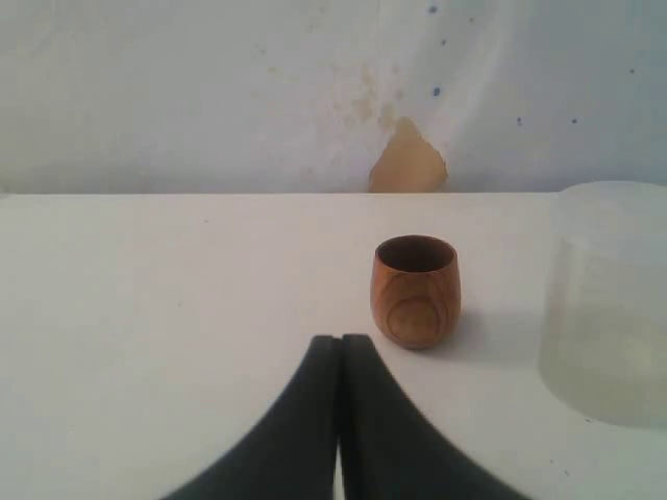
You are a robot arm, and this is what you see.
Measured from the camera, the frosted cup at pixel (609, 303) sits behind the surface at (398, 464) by 9.9in.
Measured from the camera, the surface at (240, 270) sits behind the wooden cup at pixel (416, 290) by 6.7in.
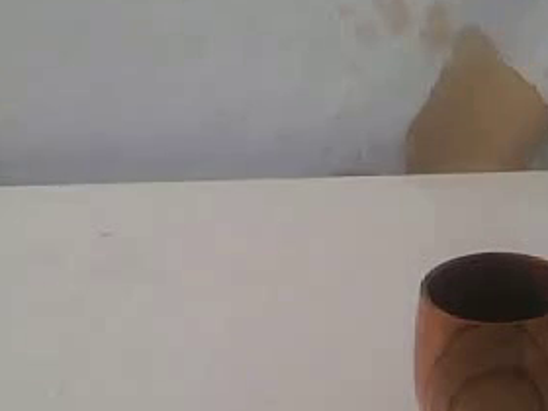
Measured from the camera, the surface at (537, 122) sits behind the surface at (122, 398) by 11.1in.
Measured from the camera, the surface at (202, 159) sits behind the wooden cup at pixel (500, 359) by 17.9in.
